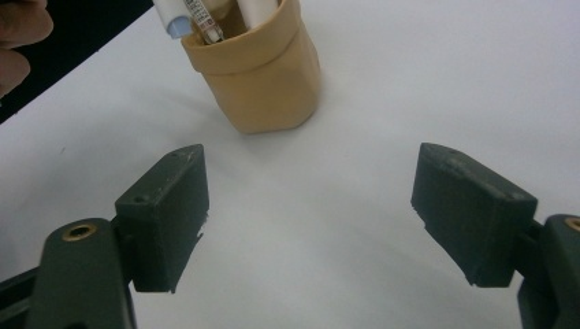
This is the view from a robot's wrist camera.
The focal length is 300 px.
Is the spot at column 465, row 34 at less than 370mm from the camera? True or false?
True.
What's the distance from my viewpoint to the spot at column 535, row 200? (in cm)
It's about 6.8cm away.
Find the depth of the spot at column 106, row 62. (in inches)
Somewhere near 14.6in.
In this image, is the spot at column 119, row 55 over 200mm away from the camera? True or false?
True.
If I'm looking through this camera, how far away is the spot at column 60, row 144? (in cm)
The spot at column 60, row 144 sits about 29.3cm away.
